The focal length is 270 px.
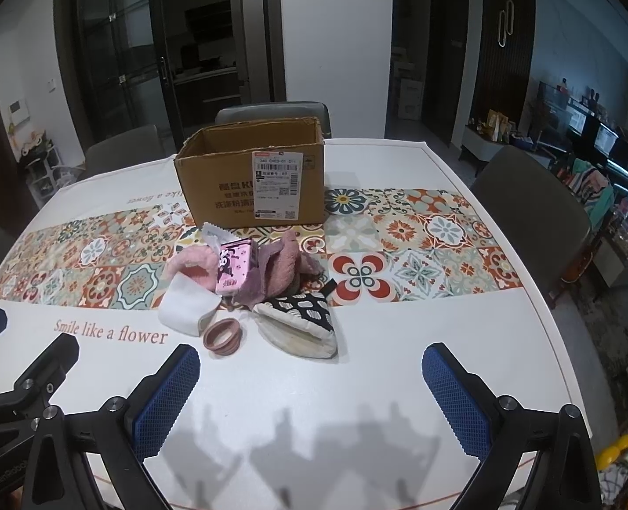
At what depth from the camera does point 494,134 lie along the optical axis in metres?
1.81

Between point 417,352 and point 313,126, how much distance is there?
41.7cm

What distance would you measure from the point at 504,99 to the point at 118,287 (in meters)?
3.08

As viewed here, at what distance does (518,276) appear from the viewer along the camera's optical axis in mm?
372

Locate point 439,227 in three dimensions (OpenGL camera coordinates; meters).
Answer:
(0.232, 0.052, -0.461)

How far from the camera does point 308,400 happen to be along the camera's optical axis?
262mm

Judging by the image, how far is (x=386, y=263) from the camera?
40.1cm

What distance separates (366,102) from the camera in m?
1.37

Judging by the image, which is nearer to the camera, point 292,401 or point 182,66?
point 292,401

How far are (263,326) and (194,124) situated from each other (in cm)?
362.9

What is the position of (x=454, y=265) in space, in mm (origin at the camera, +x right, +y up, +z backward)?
(226, -15, -395)

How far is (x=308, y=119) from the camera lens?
459 millimetres

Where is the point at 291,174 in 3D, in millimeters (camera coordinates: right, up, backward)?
(-34, 120, -391)

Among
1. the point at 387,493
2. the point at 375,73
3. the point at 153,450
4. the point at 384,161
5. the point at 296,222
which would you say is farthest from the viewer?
the point at 375,73

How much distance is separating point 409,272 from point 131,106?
6.459 feet

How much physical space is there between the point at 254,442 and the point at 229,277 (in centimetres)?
20.1

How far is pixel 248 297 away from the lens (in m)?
0.32

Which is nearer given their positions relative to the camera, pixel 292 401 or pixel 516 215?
pixel 292 401

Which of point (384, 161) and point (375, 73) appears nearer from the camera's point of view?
point (384, 161)

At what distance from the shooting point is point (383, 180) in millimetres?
577

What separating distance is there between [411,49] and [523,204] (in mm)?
3544

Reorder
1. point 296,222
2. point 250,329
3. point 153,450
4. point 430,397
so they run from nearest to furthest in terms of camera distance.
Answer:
point 153,450
point 430,397
point 250,329
point 296,222

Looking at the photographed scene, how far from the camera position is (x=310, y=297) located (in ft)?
1.08
